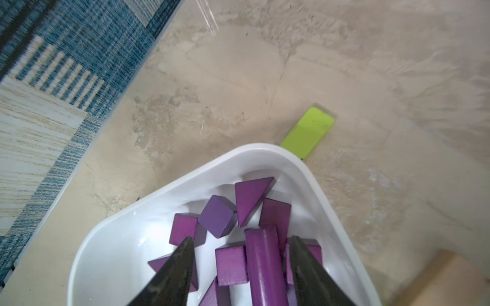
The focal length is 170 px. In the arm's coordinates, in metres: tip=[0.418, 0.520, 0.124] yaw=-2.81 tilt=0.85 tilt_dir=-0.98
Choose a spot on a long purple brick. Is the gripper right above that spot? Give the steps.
Long purple brick: at (265, 262)
Where the gripper would land: (263, 238)
Gap right in the image ≈ 0.001 m
Gap up in the image ≈ -0.018 m
Image right, in the arm's axes = (cos(yaw), sin(yaw)) = (cos(-2.81), sin(-2.81)) = (-0.946, -0.326)
Image up, in the arm's axes = (-sin(yaw), cos(yaw)) = (0.326, -0.946)
Move = gap right * image right + gap up * image up = 0.001 * (-0.946, -0.326) + (-0.018) * (0.326, -0.946) = (-0.007, 0.017) m
New position = tip + move = (0.418, 0.520) + (-0.007, 0.017) = (0.411, 0.537) m
Length of the move = sqrt((-0.007)^2 + 0.017^2) = 0.018 m
Lined up (within 0.02 m)? 0.018 < 0.02, so yes
